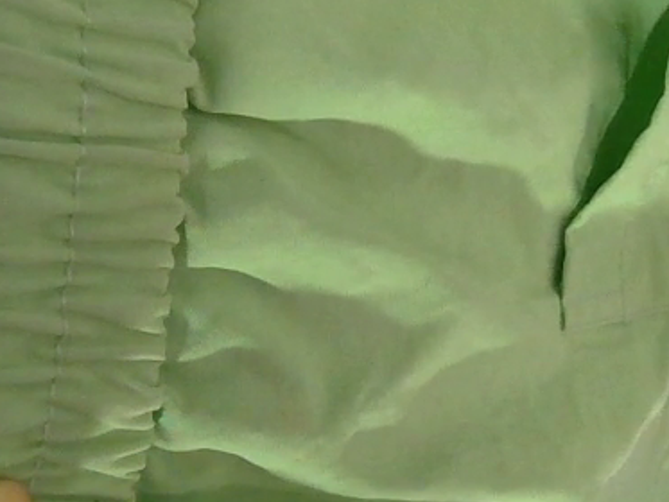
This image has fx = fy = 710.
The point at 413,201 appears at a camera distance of 12 cm.
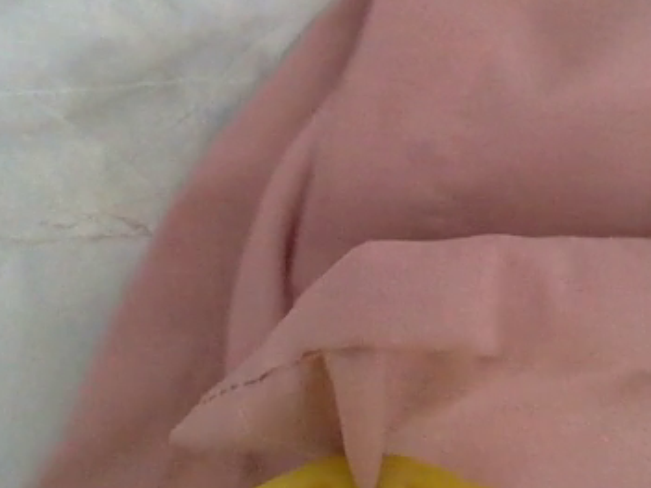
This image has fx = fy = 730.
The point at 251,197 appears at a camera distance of 12 cm.
